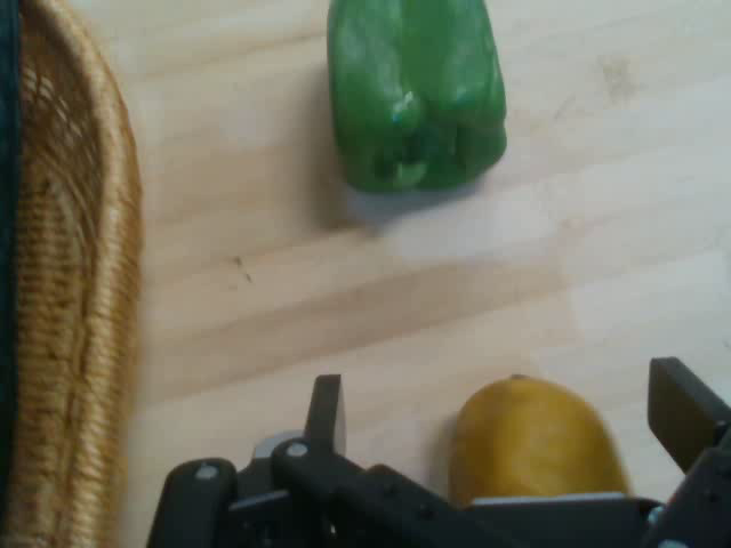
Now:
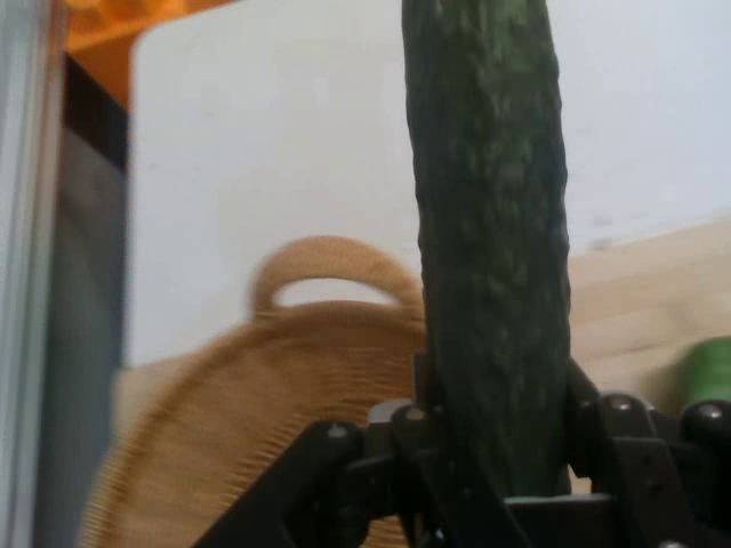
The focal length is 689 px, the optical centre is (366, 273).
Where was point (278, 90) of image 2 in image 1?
out of view
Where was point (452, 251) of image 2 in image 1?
out of view
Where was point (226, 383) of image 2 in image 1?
out of view
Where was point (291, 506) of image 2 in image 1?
on the gripper
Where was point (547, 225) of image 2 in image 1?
out of view
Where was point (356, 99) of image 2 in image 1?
out of view
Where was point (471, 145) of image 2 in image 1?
out of view
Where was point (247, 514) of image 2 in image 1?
on the gripper
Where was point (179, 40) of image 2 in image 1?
out of view
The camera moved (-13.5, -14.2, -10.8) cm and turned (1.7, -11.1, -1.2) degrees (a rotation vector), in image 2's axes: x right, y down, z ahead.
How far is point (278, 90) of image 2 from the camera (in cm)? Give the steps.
Match in image 1: out of view, so can't triangulate
Depth by eye ~ 56.5 cm
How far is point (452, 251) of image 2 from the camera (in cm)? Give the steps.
Match in image 1: out of view, so can't triangulate
Depth by eye ~ 14.2 cm
